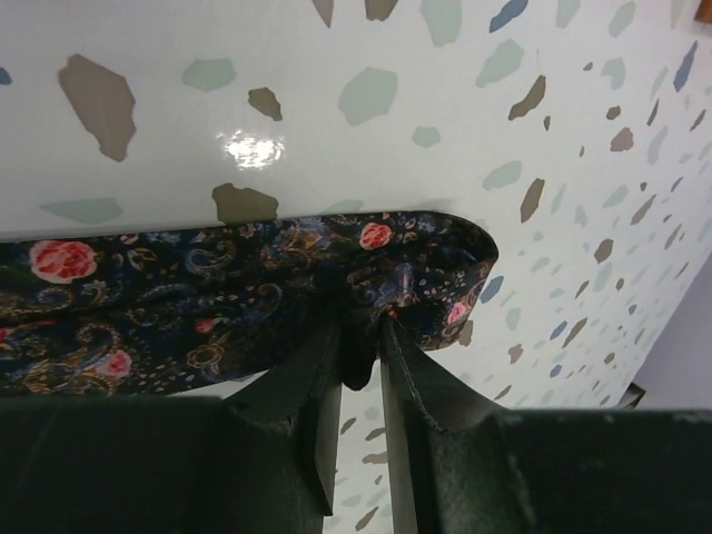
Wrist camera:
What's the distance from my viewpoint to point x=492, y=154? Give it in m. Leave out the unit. 0.161
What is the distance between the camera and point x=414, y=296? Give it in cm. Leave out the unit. 14.6
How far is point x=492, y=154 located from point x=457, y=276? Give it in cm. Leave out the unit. 5.0
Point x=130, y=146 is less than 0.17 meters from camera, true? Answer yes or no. Yes
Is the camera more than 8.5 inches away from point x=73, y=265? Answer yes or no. No
